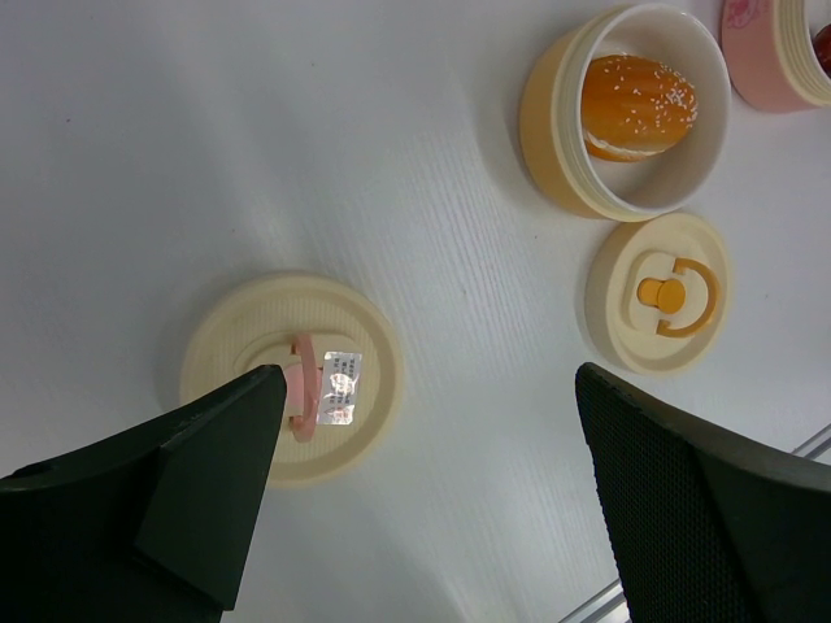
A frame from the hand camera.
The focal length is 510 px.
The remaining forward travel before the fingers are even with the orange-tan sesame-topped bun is 170 millimeters.
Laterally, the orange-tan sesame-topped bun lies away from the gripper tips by 111 millimeters to the right.
